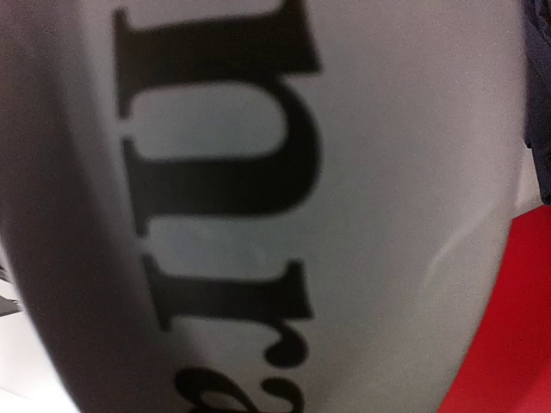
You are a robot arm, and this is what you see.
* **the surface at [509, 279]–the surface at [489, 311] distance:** 2.9 centimeters
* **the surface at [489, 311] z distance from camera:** 17.1 centimeters
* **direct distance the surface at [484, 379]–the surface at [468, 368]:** 1.7 centimeters
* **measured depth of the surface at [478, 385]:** 15.1 centimeters
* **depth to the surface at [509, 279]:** 16.5 centimeters
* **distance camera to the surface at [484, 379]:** 15.0 centimeters
